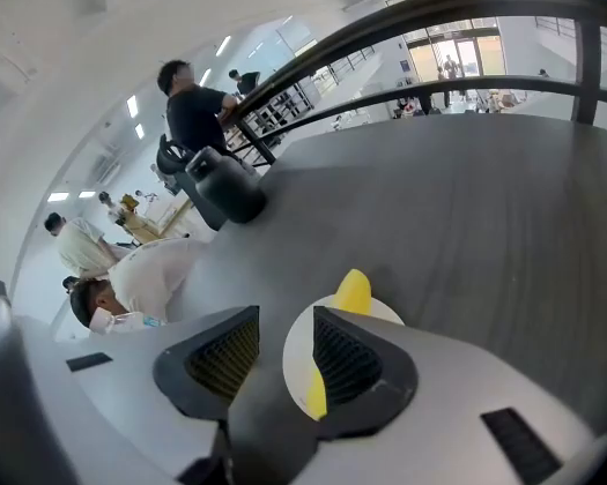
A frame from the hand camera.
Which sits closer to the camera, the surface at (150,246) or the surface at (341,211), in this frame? The surface at (341,211)
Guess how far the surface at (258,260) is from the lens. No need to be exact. 35 cm
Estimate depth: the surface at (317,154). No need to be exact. 45 cm
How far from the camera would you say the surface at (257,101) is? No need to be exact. 57 cm
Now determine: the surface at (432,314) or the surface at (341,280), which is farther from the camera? The surface at (341,280)
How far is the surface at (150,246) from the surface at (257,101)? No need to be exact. 77 cm
